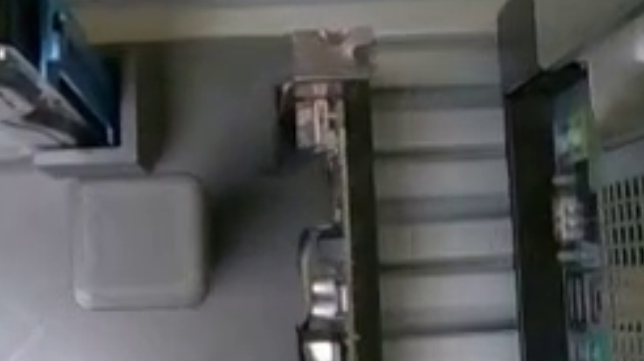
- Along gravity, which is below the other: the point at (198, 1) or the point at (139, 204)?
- Of the point at (198, 1) and the point at (139, 204), the point at (198, 1) is lower.
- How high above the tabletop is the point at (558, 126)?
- Relative to the tabletop, the height of the point at (558, 126) is 2.6 cm.
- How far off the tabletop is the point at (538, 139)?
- Measured up from the tabletop, the point at (538, 139) is at 2.0 cm.
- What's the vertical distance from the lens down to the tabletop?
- The lens's height over the tabletop is 36.4 cm.
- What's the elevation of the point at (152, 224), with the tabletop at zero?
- The point at (152, 224) is 14.6 cm above the tabletop.
